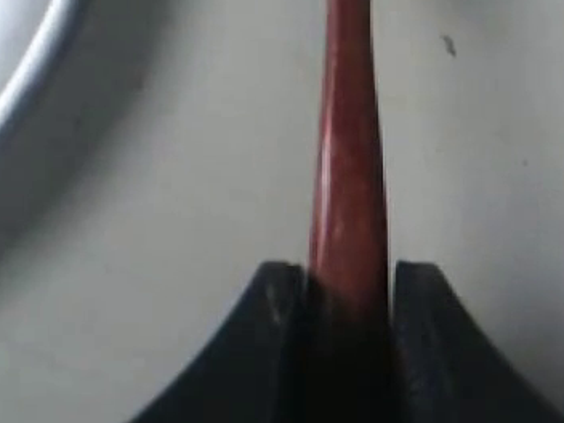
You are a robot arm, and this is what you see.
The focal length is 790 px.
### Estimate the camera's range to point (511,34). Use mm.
160 millimeters

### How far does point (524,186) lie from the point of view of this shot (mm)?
159 millimeters

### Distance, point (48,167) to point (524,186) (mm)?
96 millimeters

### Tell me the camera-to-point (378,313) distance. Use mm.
107 millimeters

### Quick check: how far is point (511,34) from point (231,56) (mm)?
59 millimeters

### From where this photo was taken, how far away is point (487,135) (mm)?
160 millimeters

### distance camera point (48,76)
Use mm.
161 millimeters

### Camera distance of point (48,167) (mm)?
162 millimeters

